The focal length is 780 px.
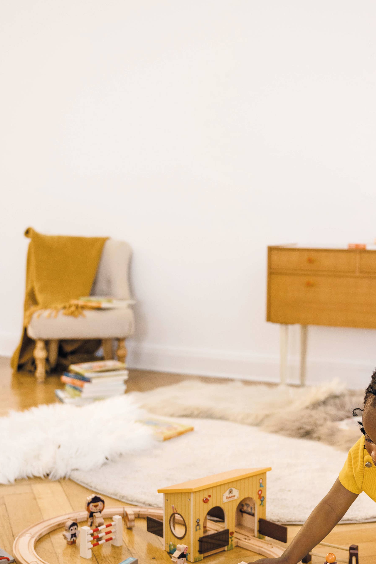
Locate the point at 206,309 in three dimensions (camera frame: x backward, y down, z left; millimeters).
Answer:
(-4382, 152, -102)

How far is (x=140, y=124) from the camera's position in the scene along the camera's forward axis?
4513 millimetres

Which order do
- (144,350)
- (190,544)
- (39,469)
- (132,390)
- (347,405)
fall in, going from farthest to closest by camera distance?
(144,350) > (132,390) > (347,405) > (39,469) > (190,544)

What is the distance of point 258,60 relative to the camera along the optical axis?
13.6 feet

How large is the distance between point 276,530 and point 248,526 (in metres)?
0.10

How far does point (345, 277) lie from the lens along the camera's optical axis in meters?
3.51

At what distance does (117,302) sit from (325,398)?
1361mm

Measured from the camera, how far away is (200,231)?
4364 millimetres

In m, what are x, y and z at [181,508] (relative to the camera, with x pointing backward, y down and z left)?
(-1.85, 0.54, 0.02)

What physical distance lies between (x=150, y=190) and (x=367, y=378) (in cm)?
162

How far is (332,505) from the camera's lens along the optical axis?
1594mm

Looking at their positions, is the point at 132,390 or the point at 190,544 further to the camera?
the point at 132,390

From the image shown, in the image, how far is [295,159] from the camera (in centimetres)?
408

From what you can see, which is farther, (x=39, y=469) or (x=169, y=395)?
(x=169, y=395)

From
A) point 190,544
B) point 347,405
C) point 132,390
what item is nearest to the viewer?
point 190,544

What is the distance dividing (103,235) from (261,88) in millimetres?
1251

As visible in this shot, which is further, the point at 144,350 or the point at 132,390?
the point at 144,350

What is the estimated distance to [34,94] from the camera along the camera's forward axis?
4.83 metres

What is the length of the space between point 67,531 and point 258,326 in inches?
95.0

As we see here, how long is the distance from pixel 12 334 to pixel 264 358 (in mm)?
1645

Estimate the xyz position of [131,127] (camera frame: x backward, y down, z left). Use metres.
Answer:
(-4.54, -0.87, 0.32)

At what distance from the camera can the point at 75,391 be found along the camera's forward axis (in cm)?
360

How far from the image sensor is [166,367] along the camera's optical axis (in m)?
4.50
